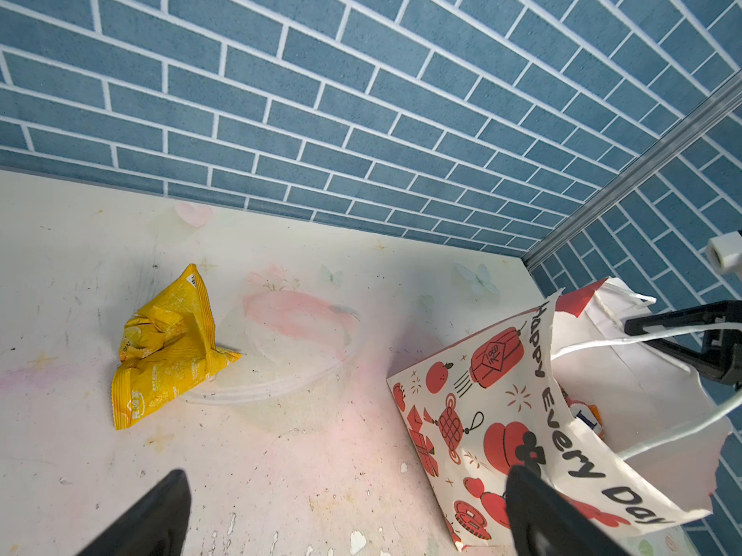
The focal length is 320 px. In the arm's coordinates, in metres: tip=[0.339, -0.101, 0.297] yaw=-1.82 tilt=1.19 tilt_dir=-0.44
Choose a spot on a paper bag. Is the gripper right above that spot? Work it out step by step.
Paper bag: pixel (481, 401)
Going straight down, the gripper lands at: (211, 547)
Gap right in the image ≈ 0.199 m
Gap up in the image ≈ 0.097 m
Image right, in the arm's axes = (cos(yaw), sin(yaw)) = (cos(-1.82), sin(-1.82)) = (-0.247, -0.969)
Image up, in the arm's axes = (-sin(yaw), cos(yaw)) = (0.969, -0.247)
Move = gap right * image right + gap up * image up = 0.199 * (-0.247, -0.969) + 0.097 * (0.969, -0.247) = (0.045, -0.217) m
New position = tip + move = (0.339, -0.101) + (0.045, -0.217) = (0.384, -0.318) m
Distance to move = sqrt(0.045^2 + (-0.217)^2) = 0.222 m
Lined up (within 0.02 m)? 0.222 >= 0.02, so no
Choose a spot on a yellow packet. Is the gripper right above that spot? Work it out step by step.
Yellow packet: pixel (172, 356)
Going straight down, the gripper lands at: (211, 547)
Gap right in the image ≈ -0.079 m
Gap up in the image ≈ 0.145 m
Image right, in the arm's axes = (cos(yaw), sin(yaw)) = (cos(-1.82), sin(-1.82)) = (-0.247, -0.969)
Image up, in the arm's axes = (-sin(yaw), cos(yaw)) = (0.969, -0.247)
Move = gap right * image right + gap up * image up = -0.079 * (-0.247, -0.969) + 0.145 * (0.969, -0.247) = (0.160, 0.041) m
New position = tip + move = (0.339, -0.101) + (0.160, 0.041) = (0.499, -0.060) m
Distance to move = sqrt(0.160^2 + 0.041^2) = 0.165 m
Lined up (within 0.02 m)? 0.165 >= 0.02, so no
